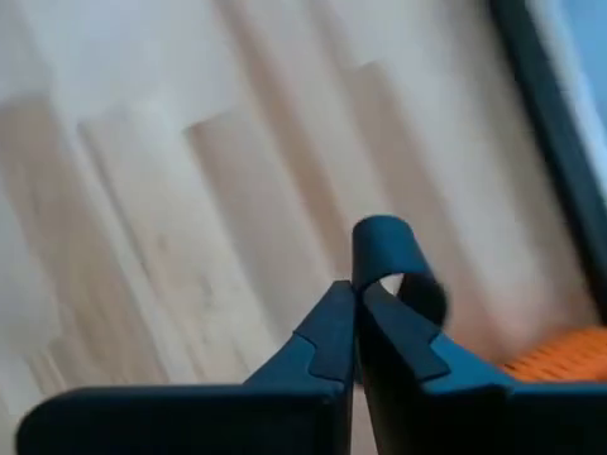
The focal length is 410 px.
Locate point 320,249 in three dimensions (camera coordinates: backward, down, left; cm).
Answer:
(-22.6, 1.2, -1.0)

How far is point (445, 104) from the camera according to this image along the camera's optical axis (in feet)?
0.758

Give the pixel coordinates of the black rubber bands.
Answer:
(395, 263)

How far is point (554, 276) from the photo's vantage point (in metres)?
0.241

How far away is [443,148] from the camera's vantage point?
0.760 feet

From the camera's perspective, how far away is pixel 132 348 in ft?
0.711

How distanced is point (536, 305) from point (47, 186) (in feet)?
0.916

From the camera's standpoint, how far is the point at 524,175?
0.779ft

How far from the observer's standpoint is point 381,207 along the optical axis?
0.754 feet

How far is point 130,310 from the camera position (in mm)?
216

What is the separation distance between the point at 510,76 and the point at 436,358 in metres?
0.226

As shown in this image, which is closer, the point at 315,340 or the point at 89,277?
the point at 315,340

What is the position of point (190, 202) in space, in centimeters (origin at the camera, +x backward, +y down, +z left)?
(-21.8, -1.3, 5.9)

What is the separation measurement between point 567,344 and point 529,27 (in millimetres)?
182

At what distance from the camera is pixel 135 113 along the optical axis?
21.4 centimetres

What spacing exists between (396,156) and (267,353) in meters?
0.130

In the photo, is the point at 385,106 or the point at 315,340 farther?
the point at 385,106
